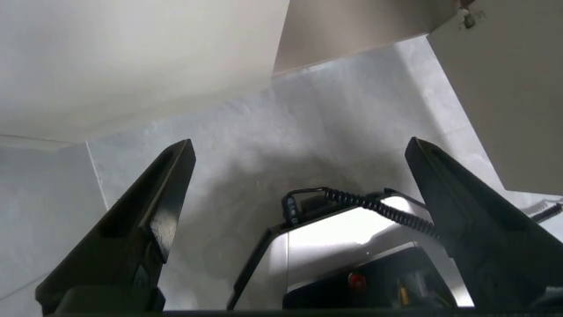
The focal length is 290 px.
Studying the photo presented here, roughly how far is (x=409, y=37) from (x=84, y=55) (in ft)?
1.958

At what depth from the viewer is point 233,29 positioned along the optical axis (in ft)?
0.982

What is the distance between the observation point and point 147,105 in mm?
463

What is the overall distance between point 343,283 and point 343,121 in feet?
1.259

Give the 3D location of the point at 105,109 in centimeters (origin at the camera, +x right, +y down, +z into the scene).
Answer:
(-26.0, -7.8, 41.7)

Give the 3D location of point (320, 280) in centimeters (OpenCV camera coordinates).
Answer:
(7.2, 21.4, 51.5)

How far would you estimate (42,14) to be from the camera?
19.1 centimetres

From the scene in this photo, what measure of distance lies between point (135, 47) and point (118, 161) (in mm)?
443

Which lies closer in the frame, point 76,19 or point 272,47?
point 76,19

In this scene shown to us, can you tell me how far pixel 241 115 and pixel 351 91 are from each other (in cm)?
28.3

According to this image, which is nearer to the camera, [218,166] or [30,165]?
[30,165]

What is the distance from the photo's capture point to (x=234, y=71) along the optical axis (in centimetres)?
43.5

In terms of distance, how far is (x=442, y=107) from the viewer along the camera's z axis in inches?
29.19

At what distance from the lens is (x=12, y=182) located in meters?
0.418

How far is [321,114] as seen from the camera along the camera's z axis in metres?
0.708

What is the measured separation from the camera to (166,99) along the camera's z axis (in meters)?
0.463

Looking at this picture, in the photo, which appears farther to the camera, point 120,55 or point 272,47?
point 272,47

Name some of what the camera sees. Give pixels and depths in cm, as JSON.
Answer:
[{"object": "pale grey floor", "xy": [264, 114], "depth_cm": 68.5}]
